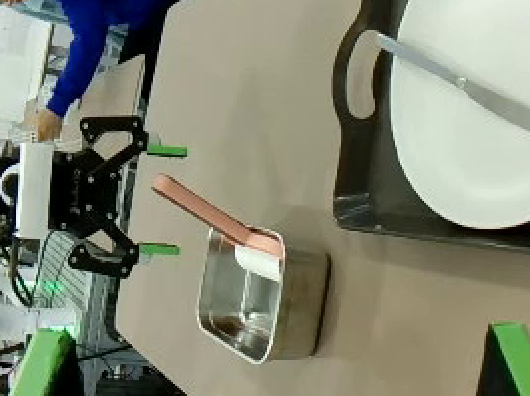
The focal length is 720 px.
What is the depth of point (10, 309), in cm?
211.6
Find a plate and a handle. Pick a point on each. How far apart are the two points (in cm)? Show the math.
Plate: pixel (495, 6), depth ~ 52.9 cm
Handle: pixel (170, 190), depth ~ 67.8 cm
Offset across the image ~ 30.7 cm
Depth offset = 67.8 - 52.9 = 14.9 cm
Distance = sqrt(offset across the image**2 + depth offset**2) = sqrt(30.7**2 + 14.9**2) = 34.1 cm
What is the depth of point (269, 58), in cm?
87.8
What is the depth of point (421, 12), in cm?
59.0
